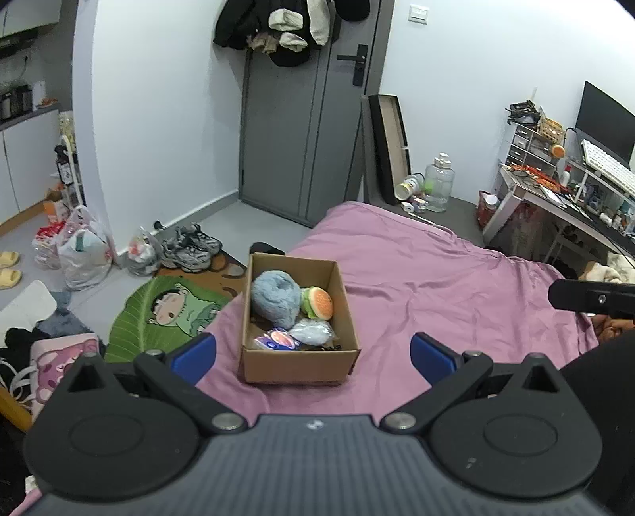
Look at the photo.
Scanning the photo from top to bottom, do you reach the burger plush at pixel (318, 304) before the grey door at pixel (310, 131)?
no
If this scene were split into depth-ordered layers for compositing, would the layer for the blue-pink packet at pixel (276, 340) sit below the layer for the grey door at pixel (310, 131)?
no
